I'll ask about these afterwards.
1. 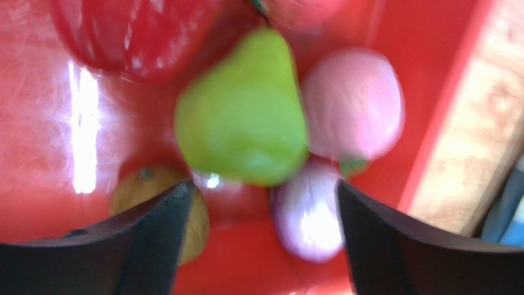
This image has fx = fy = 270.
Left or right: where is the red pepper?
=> left
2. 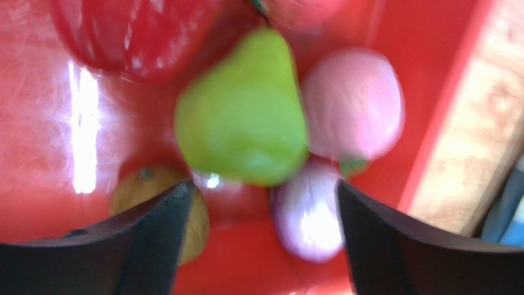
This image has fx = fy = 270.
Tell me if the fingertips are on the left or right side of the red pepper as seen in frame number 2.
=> right
